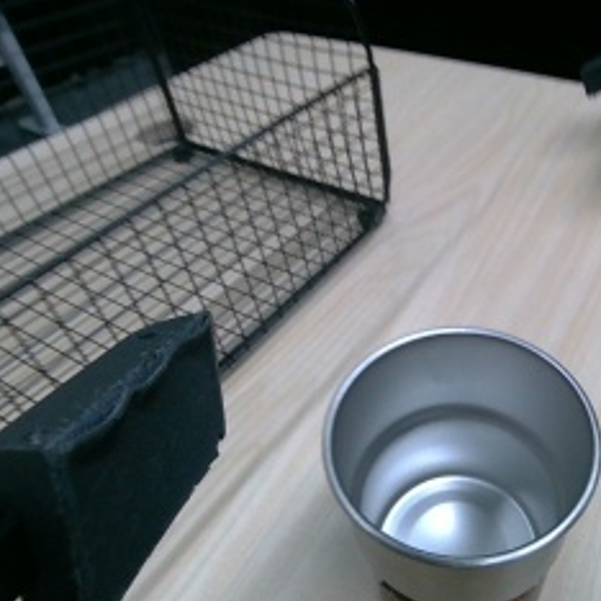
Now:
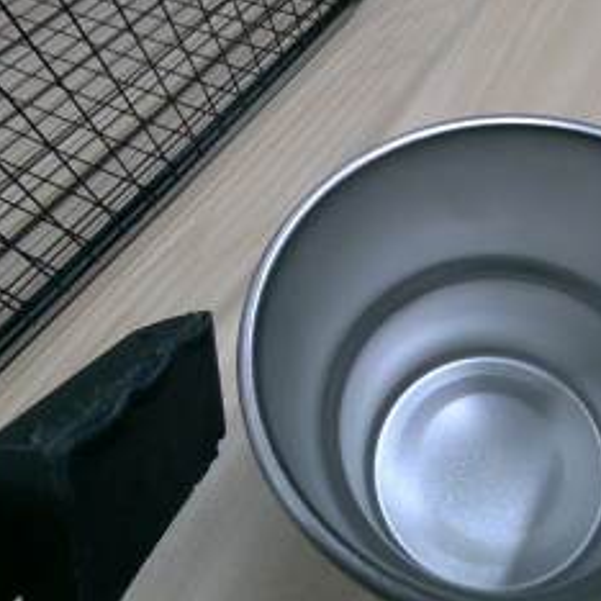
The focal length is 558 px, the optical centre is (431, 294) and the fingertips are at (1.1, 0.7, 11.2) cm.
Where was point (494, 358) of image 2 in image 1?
[461, 477]
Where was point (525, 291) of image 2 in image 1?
[476, 428]
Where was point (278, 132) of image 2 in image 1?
[318, 319]
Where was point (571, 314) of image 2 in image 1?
[503, 438]
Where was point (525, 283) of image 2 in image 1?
[476, 422]
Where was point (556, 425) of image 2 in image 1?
[501, 520]
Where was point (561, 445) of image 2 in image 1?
[505, 532]
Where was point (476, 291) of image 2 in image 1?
[447, 428]
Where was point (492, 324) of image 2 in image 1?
[458, 452]
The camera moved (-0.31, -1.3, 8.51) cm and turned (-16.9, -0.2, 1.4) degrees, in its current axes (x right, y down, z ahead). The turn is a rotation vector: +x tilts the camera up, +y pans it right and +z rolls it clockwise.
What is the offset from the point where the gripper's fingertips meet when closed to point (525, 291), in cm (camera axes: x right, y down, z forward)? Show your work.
Match in image 1: (476, 428)
Lens distortion: small
With the camera's turn undone = (476, 428) rotated by (16.9, 0.2, -1.4) degrees = (478, 260)
Shift in x = 478 − 525 = -47 px
Pixels from centre = 478 − 431 = 47 px
Depth = (focal length × move right − pixels from centre × move ahead) / shift = (558 × (-0.31) − 47 × 8.51) / (-47) = (-172.98 − 399.97) / (-47) = -572.95 / (-47) = 12.2 cm
Right of the camera = (x − centre x) × depth / focal length = (525 − 431) × 12.2 / 558 = 2.1 cm
Down from the camera = (y − centre y) × depth / focal length = (291 − 294) × 12.2 / 558 = -0.1 cm
Offset = (right, down, depth) − fingertips = (2.1, -0.1, 12.2) − (1.1, 0.7, 11.2) = (1.0, -0.8, 1.0) cm
Between the fingers? maybe
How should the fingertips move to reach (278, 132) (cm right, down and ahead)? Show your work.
Match in image 1: (318, 319)
Lens distortion: small
With the camera's turn undone = (318, 319) rotated by (16.9, 0.2, -1.4) degrees = (315, 154)
Shift in x = 315 − 278 = 37 px
Pixels from centre = 315 − 431 = -116 px
Depth = (focal length × move right − pixels from centre × move ahead) / shift = (558 × (-0.31) − (-116) × 8.51) / 37 = (-172.98 − (-987.16)) / 37 = 814.18 / 37 = 22.0 cm
Right of the camera = (x − centre x) × depth / focal length = (278 − 431) × 22.0 / 558 = -6.0 cm
Down from the camera = (y − centre y) × depth / focal length = (132 − 294) × 22.0 / 558 = -6.4 cm
Offset = (right, down, depth) − fingertips = (-6.0, -6.4, 22.0) − (1.1, 0.7, 11.2) = (-7.1, -7.1, 10.8) cm
Between the fingers? no
